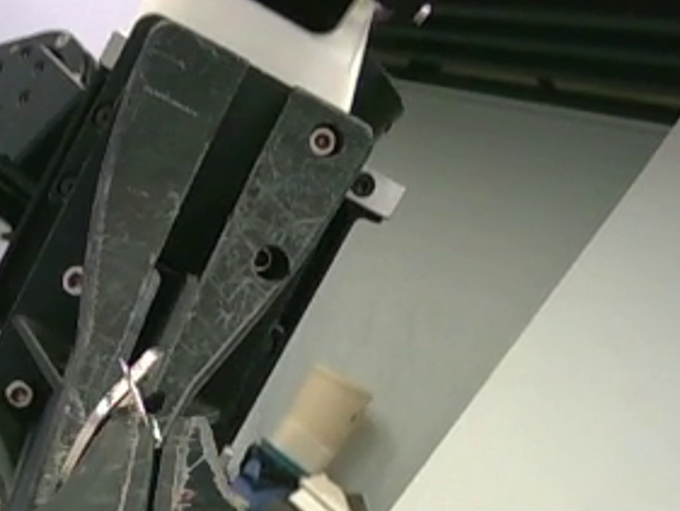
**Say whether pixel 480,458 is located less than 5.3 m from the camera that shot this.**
yes

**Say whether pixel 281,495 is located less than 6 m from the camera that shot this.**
yes

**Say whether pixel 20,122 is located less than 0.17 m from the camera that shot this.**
no

